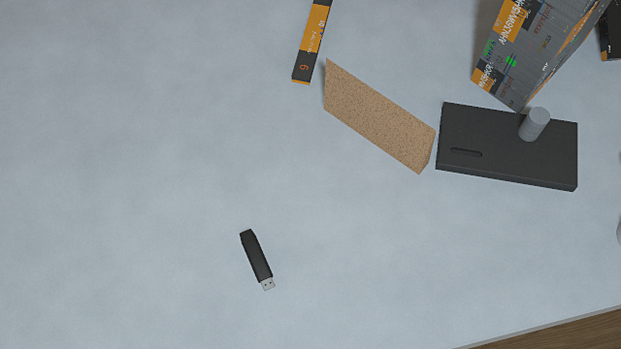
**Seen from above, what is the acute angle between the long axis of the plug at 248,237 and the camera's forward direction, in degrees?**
25°

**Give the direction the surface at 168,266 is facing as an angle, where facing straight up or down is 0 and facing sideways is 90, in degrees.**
0°

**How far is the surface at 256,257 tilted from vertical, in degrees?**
90°

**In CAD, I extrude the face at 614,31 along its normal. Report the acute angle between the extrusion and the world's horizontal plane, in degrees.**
64°

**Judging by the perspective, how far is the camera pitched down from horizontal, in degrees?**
65°

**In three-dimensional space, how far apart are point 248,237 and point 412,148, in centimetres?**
12.9 centimetres

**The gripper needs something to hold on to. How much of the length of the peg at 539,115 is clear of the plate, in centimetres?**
2.5 centimetres

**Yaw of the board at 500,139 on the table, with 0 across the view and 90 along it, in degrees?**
10°

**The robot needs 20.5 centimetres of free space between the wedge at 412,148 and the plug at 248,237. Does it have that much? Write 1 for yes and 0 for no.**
0

